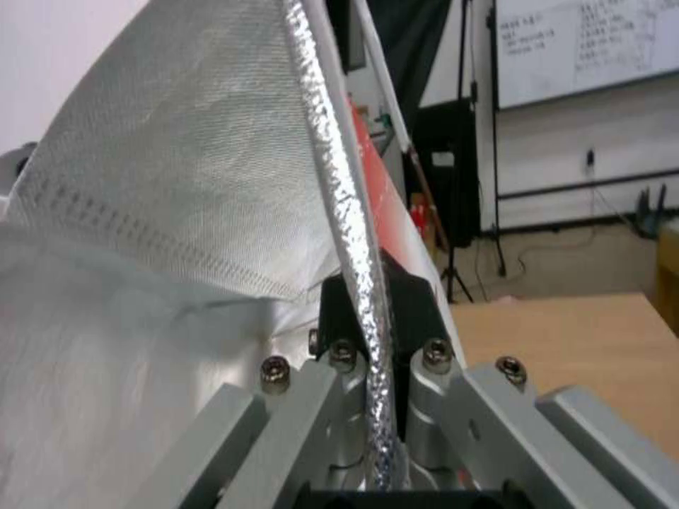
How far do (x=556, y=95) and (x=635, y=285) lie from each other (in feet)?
3.040

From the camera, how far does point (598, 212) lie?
2418 millimetres

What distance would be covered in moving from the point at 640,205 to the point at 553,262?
724mm

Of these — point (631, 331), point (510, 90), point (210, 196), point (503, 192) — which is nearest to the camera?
point (210, 196)

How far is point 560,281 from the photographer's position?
2059 millimetres

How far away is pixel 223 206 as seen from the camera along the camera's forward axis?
170mm

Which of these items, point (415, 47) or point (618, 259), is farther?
point (618, 259)

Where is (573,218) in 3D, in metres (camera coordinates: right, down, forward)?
(1.693, -0.203, 2.474)

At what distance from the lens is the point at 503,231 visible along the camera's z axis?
2.639 meters

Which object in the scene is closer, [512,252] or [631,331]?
[631,331]

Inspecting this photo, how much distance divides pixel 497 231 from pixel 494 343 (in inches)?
81.71

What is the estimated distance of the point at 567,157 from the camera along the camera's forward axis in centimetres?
238.9

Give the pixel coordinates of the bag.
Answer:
[177, 212]

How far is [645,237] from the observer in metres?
2.237

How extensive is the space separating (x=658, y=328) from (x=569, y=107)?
2204mm

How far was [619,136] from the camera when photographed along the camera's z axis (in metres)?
2.272

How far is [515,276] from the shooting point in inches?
87.22

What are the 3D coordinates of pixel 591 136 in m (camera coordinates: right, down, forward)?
(1.711, -0.610, 2.313)
